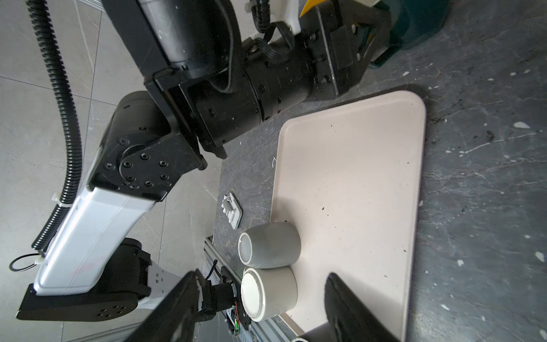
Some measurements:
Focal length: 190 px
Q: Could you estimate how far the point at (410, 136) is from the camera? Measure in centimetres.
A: 23.7 cm
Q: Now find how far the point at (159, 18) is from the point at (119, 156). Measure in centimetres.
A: 9.3 cm
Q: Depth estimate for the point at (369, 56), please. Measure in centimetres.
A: 17.7 cm
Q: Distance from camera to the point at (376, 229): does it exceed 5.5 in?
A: yes
